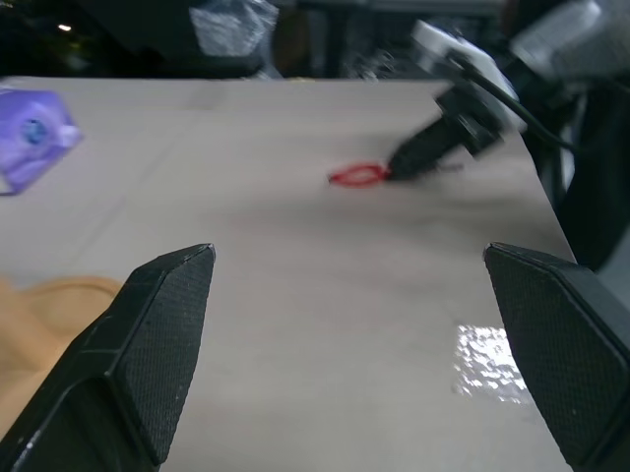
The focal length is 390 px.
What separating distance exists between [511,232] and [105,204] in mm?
368

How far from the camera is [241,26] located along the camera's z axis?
3.404ft

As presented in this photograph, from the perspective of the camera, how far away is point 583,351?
6.5 cm

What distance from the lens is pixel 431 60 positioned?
29.5 cm

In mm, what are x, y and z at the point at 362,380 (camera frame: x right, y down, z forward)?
(27, 81, 220)

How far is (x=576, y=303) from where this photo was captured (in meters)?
0.067

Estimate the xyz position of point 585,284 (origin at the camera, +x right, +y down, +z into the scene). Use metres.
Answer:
(0.049, 0.009, 0.070)

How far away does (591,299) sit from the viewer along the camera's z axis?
6.7 centimetres

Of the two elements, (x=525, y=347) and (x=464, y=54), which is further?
(x=464, y=54)

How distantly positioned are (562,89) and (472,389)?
0.256 m

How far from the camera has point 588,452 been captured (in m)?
0.061

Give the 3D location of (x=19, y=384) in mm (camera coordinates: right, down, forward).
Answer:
(-170, 85, 220)

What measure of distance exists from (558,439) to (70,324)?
27.1 cm

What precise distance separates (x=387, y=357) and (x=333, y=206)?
0.501ft

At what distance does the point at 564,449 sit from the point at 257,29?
1.156m

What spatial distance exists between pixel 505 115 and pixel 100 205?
371 millimetres

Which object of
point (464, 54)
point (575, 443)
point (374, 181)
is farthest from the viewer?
point (374, 181)

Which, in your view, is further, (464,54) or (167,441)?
(464,54)

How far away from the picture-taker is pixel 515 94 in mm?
307

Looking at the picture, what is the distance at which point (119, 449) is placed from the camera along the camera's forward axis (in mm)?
61

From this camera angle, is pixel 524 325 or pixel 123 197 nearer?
pixel 524 325

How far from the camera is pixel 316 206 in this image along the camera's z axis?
346 millimetres

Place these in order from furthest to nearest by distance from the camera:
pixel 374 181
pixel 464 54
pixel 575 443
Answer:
pixel 374 181
pixel 464 54
pixel 575 443
